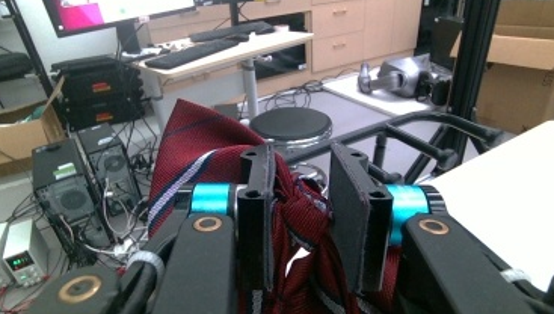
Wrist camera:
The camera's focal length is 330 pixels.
Q1. what depth is point (517, 73) at
In feet, please. Answer in a sentence.
A1. In this image, the depth of point (517, 73) is roughly 5.8 ft.

Q2. Tell me how far into the scene point (17, 198) sits, measured from the camera. In feet, please. Answer in a sentence.
A2. Seen from the camera, point (17, 198) lies at a depth of 5.5 ft.

Q3. How much distance separates the camera from point (551, 65)? In feet, please. Answer in a sentence.
A3. Point (551, 65) appears at a camera distance of 5.3 ft.

Q4. depth from camera for point (58, 74)
In feet, please. Answer in a sentence.
A4. Measured from the camera, point (58, 74) is 7.2 ft away.

Q5. Distance from camera to point (79, 20): does it exceed 10 ft? (yes/no)
A5. No.

Q6. Can you tell if point (488, 5) is more than 5.2 ft away from the camera? (yes/no)
A6. No.

Q7. How far is point (58, 74) located from point (551, 65)? In feet, please. Answer in a sentence.
A7. The actual distance between point (58, 74) and point (551, 65) is close to 9.6 ft.

Q8. What depth would a depth sensor at the camera report for point (293, 284)? In feet, please. Answer in a sentence.
A8. Point (293, 284) lies at roughly 0.3 ft from the camera.

